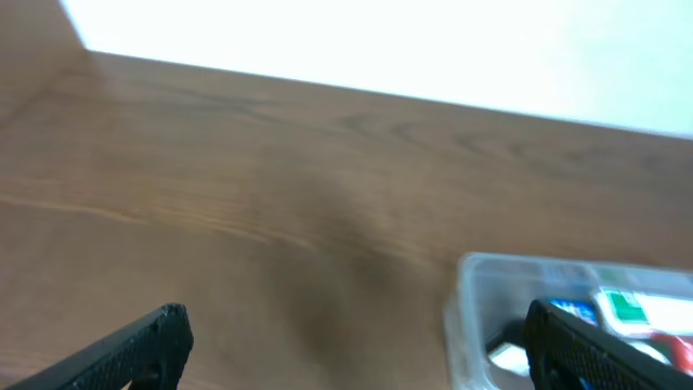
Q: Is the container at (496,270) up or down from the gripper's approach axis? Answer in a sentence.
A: It's down.
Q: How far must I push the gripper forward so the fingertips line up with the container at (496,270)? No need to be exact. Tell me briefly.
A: 0.23 m or so.
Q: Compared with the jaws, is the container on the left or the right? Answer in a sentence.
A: I'd say right.
